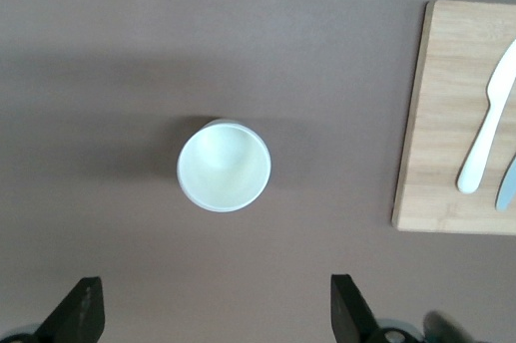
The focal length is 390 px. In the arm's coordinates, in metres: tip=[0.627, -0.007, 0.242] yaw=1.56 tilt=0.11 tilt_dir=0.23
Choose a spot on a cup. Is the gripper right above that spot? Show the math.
Cup: at (225, 159)
Spot straight below the gripper: (222, 148)
Error right in the image ≈ 0.002 m
Error up in the image ≈ -0.011 m
Image right, in the arm's axes = (cos(yaw), sin(yaw)) = (cos(1.56), sin(1.56)) = (0.011, 1.000)
Image up, in the arm's axes = (-sin(yaw), cos(yaw)) = (-1.000, 0.011)
Move = error right × image right + error up × image up = 0.002 × (0.011, 1.000) + (-0.011) × (-1.000, 0.011) = (0.011, 0.002) m
Goal = tip + move = (0.627, -0.007) + (0.011, 0.002) = (0.638, -0.005) m
Length of the move = √(0.011² + 0.002²) = 0.011 m
Lined up (within 0.02 m)? 0.011 < 0.02, so yes
